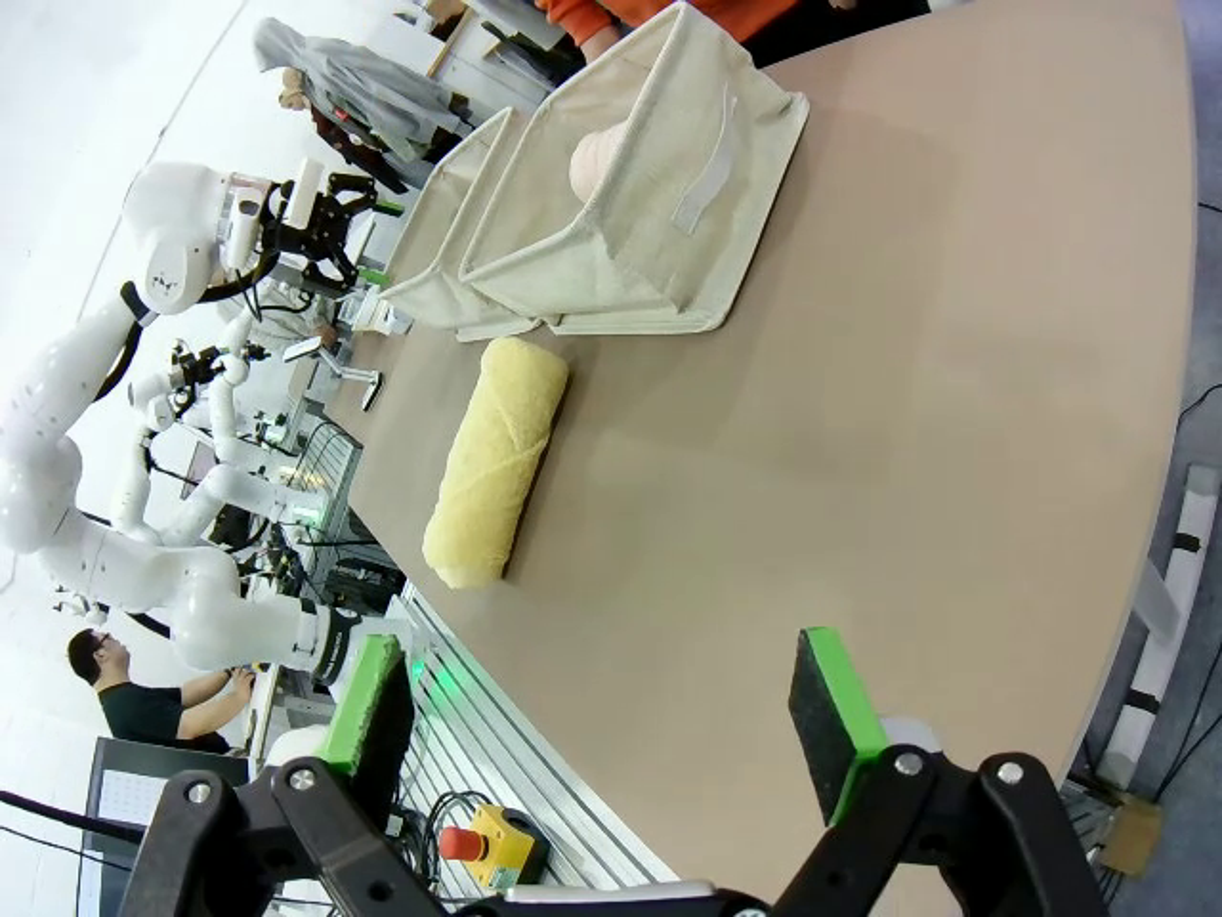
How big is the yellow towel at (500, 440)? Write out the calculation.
Physical size ≈ 22.3 cm
Edges: (451, 587), (533, 344)
Size in pixels = sqrt((533 - 451)^2 + (587 - 344)^2) = 256 px
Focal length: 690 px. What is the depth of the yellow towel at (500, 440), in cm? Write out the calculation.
Depth = focal length * physical size / size in pixels = 690 * 22.3 / 256 = 60.1 cm
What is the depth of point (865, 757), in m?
0.10
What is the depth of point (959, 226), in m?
0.34
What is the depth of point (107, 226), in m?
3.24
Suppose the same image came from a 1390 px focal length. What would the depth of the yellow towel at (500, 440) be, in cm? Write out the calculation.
Depth = focal length * physical size / size in pixels = 1390 * 22.3 / 256 = 121.1 cm
